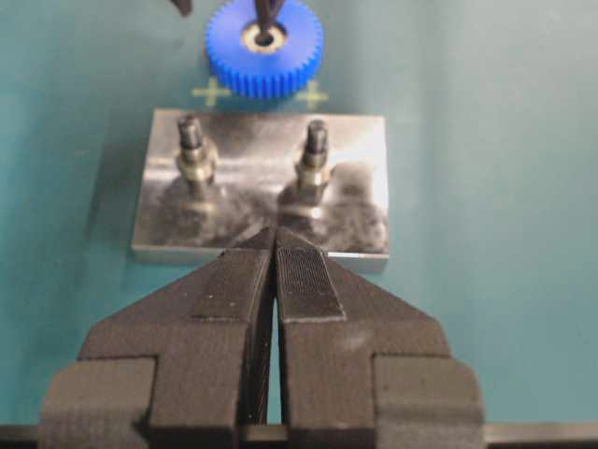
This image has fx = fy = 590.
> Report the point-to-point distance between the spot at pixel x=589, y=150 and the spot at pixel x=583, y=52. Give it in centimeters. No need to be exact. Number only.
9
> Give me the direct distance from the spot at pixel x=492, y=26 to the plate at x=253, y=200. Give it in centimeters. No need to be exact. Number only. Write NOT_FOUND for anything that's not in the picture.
24
